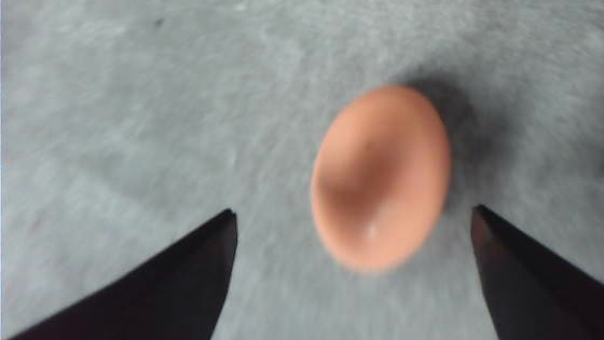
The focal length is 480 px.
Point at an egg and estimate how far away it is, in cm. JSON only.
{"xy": [382, 164], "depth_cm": 14.3}
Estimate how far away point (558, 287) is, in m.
0.082
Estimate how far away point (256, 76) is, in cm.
20.3
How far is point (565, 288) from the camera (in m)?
0.082
